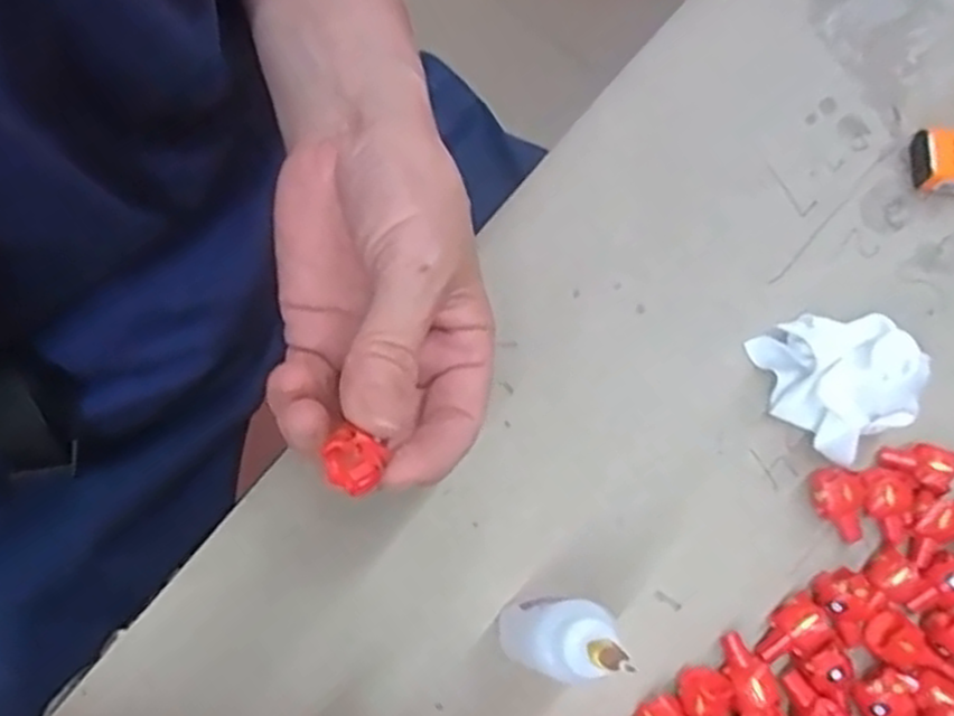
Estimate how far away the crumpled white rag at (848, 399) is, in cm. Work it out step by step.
Endpoints: (749, 358), (929, 358)
Actual size ≈ 6.3 cm
Apparent size = 929 - 749 = 180 px
Focal length ≈ 860 px
Distance from the camera = focal length * actual size / apparent size = 860 * 6.3 / 180 = 30.1 cm
